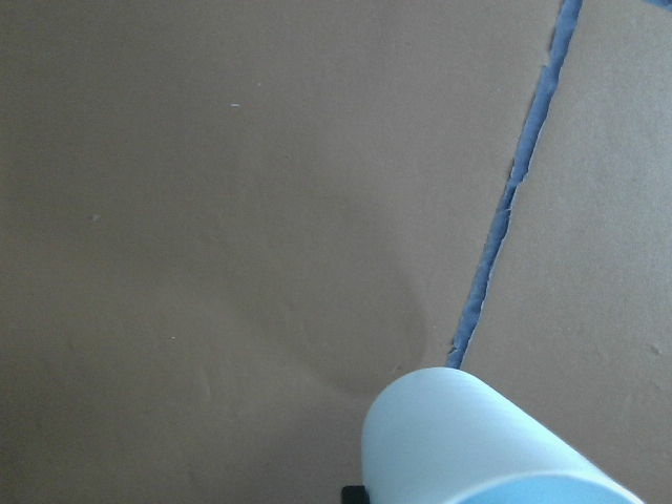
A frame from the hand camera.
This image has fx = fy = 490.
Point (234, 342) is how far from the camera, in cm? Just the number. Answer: 22.7
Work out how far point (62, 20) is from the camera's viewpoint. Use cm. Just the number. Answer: 19.7
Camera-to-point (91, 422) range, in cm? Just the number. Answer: 22.5
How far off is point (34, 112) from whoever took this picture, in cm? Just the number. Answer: 20.1
